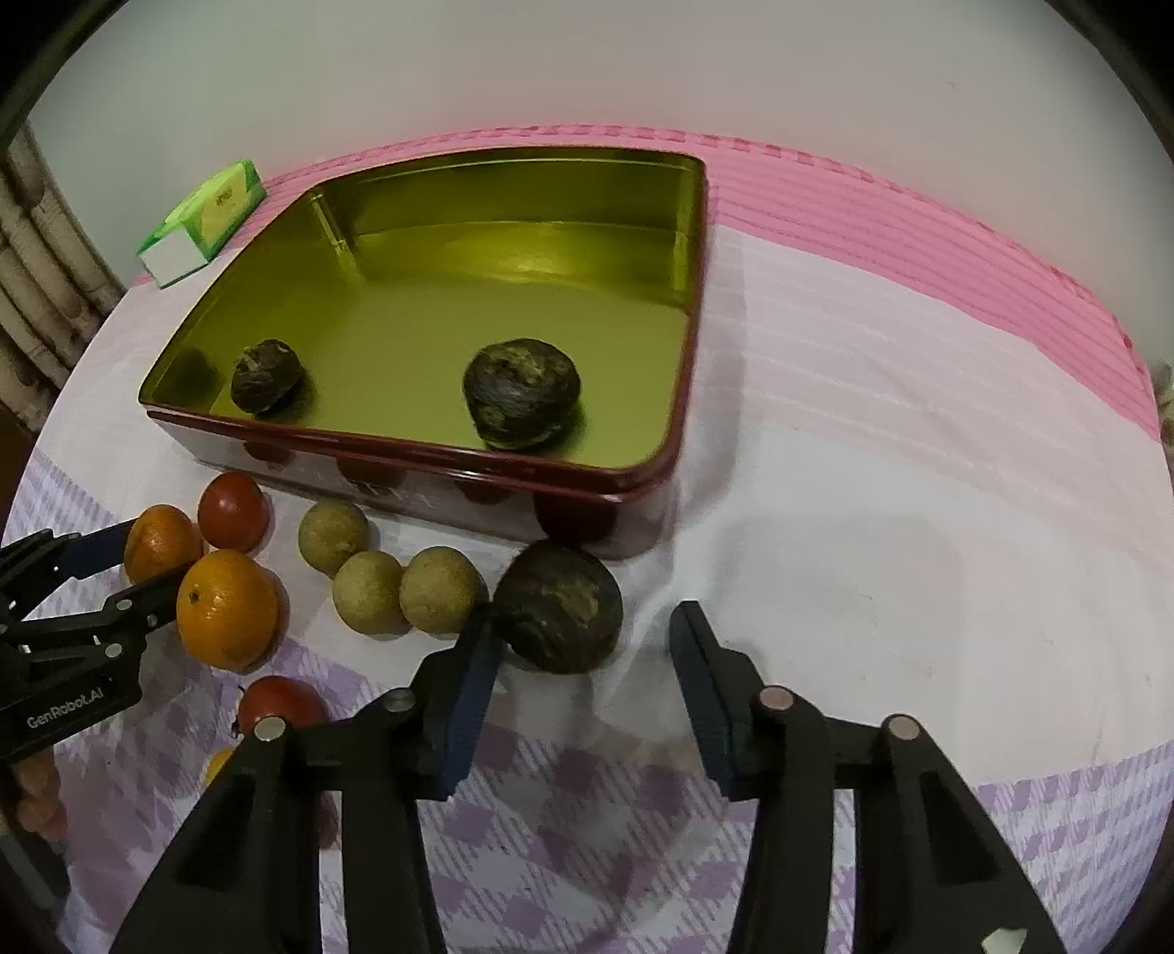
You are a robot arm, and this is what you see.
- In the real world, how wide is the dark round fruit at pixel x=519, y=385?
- 37 millimetres
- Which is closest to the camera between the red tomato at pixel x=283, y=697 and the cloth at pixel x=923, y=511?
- the red tomato
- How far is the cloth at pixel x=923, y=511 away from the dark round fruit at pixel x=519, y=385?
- 151 millimetres
